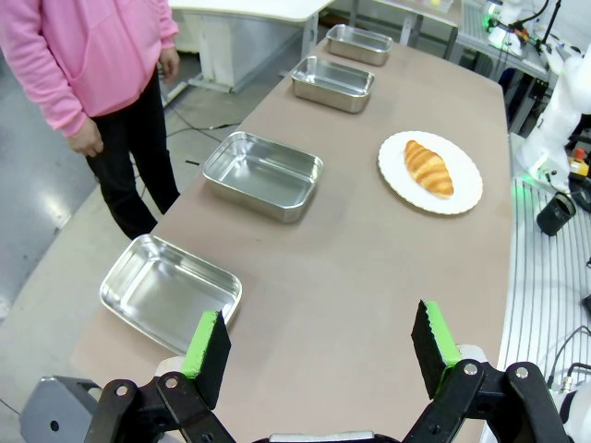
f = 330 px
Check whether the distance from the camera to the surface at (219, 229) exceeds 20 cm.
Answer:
yes
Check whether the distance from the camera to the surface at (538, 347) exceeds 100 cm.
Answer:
no
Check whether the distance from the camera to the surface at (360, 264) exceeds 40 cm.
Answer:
yes
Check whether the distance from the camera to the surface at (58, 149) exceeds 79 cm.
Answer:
yes
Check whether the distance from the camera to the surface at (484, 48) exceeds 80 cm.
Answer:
yes
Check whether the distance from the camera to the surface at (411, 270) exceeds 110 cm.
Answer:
no
